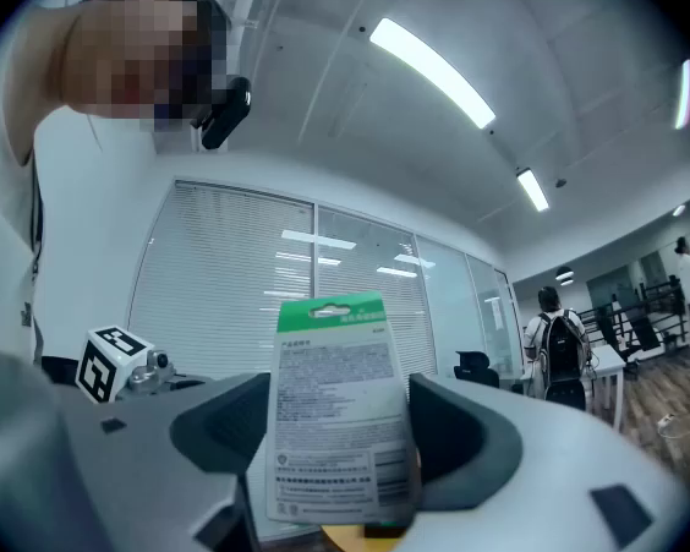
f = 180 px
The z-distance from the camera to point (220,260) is 1.00 m.
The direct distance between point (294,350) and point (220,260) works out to 1.17 m.
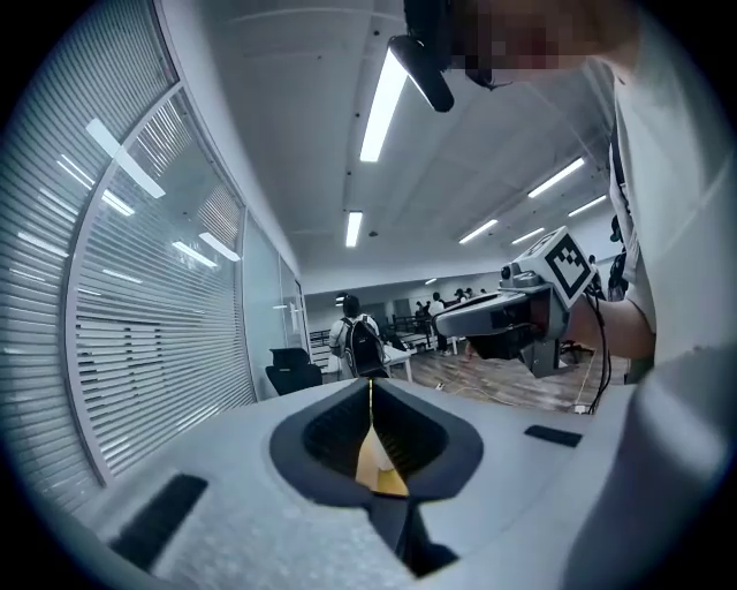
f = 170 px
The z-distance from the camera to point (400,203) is 3.62 m.
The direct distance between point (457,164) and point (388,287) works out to 3.59 m.
